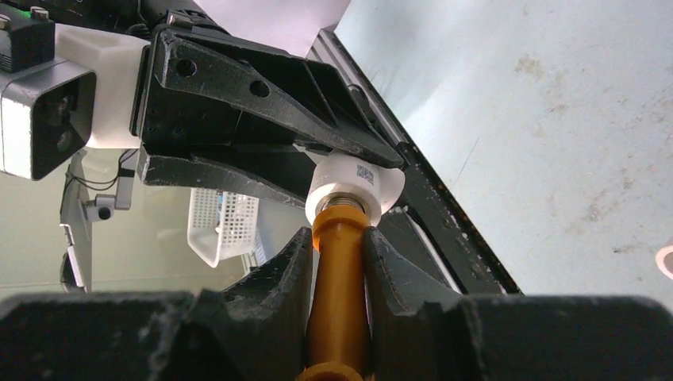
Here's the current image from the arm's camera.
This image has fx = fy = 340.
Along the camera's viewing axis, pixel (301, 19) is 0.70 meters out.
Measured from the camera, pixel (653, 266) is 0.28 meters away.
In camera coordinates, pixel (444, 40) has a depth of 0.47 meters.
